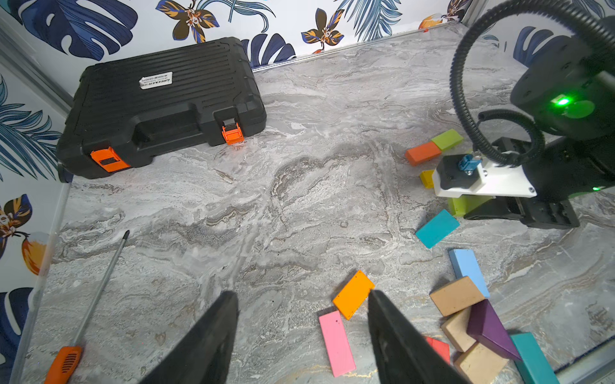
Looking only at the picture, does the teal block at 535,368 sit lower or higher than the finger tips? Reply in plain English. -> In the picture, the teal block at 535,368 appears lower than the finger tips.
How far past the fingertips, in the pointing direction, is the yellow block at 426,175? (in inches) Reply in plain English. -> Along where the gripper points, the separation between its tips and the yellow block at 426,175 is 11.5 inches.
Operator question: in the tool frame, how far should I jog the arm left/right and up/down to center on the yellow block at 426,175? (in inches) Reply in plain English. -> To center the yellow block at 426,175 on the tool axis, the gripper moves 8.9 inches to the right and 3.1 inches down.
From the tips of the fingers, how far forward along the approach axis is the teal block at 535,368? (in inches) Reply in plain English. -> For the fingertips to be even with the teal block at 535,368, the arm must advance 2.7 inches.
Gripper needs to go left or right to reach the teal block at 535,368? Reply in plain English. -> The teal block at 535,368 lies to the gripper's right.
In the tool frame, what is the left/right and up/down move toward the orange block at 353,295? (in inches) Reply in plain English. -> The alignment correction needed for the orange block at 353,295 in the gripper's frame is 2.7 inches to the right and 7.0 inches down.
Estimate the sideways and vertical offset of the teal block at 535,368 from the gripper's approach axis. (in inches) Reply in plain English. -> Aligning the claw with the teal block at 535,368 in gripper coordinates takes 10.6 inches to the right and 8.1 inches down.
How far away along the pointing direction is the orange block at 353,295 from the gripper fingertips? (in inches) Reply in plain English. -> The along-axis distance from the fingertips to the orange block at 353,295 works out to 5.4 inches.
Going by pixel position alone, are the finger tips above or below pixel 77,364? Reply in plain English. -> In the frame, the finger tips are above pixel 77,364.
